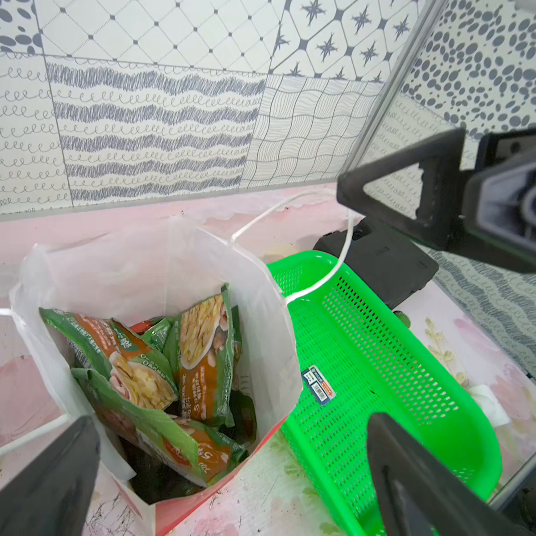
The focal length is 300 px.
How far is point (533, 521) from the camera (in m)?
0.401
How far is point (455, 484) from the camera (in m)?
0.066
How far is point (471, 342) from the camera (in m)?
0.635
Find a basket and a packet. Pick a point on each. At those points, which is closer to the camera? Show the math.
Basket: at (383, 373), depth ≈ 51.0 cm
Packet: at (192, 447), depth ≈ 16.5 cm
Comparison: 16.5 < 51.0
Closer to the camera: packet
